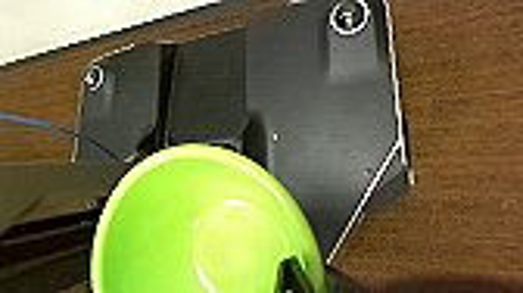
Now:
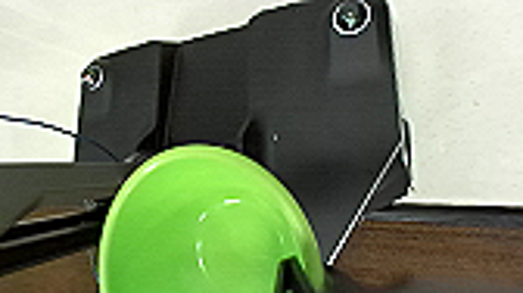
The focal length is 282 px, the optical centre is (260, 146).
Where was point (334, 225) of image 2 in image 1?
[333, 226]
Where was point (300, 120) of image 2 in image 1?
[299, 119]
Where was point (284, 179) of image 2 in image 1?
[284, 179]
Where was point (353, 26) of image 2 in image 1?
[351, 26]
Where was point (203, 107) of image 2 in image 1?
[203, 107]
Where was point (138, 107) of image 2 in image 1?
[138, 107]
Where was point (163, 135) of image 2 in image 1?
[163, 135]
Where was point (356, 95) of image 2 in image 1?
[355, 94]
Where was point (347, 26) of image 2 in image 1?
[345, 26]
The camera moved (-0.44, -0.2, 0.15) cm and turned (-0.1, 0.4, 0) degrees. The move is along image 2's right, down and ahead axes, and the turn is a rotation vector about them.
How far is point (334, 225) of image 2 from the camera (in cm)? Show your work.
Same point in image 1: (333, 226)
Lens distortion: small
Corrected for the turn = (333, 226) rotated by (0.1, -0.4, 0) degrees = (331, 225)
Parallax in x = 331 - 334 = -3 px, too small to triangulate
Depth ≈ 38.0 cm
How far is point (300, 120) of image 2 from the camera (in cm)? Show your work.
Same point in image 1: (299, 119)
Lens distortion: small
Corrected for the turn = (299, 119) rotated by (0.1, -0.4, 0) degrees = (297, 119)
Parallax in x = 297 - 300 = -3 px, too small to triangulate
Depth ≈ 42.8 cm
